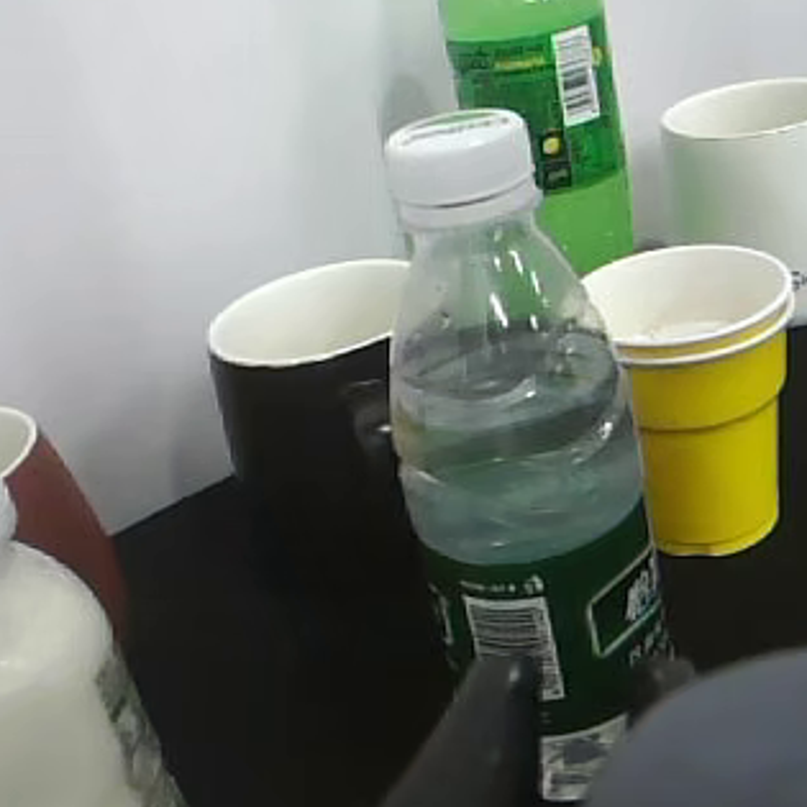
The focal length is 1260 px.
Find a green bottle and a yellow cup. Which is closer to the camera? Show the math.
Green bottle: at (531, 34), depth ≈ 45.4 cm
Yellow cup: at (703, 390), depth ≈ 37.8 cm
Depths: 37.8 < 45.4
Answer: yellow cup
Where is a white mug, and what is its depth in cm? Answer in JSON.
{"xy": [769, 188], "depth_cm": 53.0}
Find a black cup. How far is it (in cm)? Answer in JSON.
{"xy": [308, 444], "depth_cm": 39.8}
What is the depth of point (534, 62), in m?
0.457
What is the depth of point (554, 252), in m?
0.292
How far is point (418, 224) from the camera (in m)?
0.275
